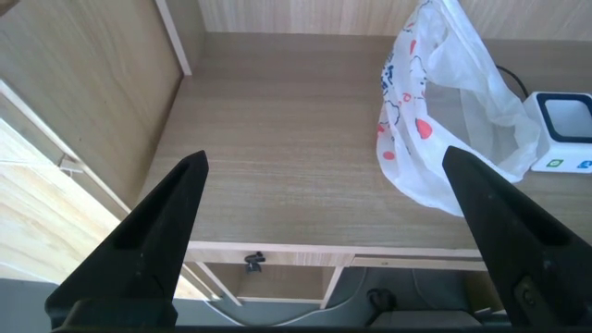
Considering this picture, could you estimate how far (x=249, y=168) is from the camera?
1.510 feet

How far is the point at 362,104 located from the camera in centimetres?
54.0

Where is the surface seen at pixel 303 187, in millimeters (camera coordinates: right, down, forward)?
(13, 21, 444)

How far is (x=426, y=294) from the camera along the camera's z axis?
3.384ft

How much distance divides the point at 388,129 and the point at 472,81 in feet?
0.63

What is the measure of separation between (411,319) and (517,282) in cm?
105.5

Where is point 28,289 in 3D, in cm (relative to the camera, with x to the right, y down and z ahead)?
(-93.9, 40.9, 107.3)

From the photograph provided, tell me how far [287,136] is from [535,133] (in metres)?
0.35

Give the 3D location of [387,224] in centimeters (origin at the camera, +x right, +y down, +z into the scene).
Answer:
(12.5, 6.9, 41.4)

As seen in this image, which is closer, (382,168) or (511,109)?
(382,168)

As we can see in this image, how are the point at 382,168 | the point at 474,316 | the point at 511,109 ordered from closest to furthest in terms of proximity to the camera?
1. the point at 382,168
2. the point at 511,109
3. the point at 474,316

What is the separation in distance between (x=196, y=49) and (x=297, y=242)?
43.3cm

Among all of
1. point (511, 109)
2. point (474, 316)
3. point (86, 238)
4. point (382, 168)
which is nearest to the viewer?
point (382, 168)

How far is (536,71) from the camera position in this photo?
0.60 meters

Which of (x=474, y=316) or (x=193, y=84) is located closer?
(x=193, y=84)

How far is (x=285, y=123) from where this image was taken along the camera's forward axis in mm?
512

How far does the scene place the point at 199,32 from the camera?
0.61 m

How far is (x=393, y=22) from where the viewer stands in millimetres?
627

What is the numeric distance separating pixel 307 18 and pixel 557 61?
0.52 m

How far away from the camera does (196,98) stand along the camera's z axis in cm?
54.3

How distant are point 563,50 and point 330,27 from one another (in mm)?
496

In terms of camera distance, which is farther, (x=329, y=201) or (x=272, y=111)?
(x=272, y=111)

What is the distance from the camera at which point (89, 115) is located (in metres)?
0.36
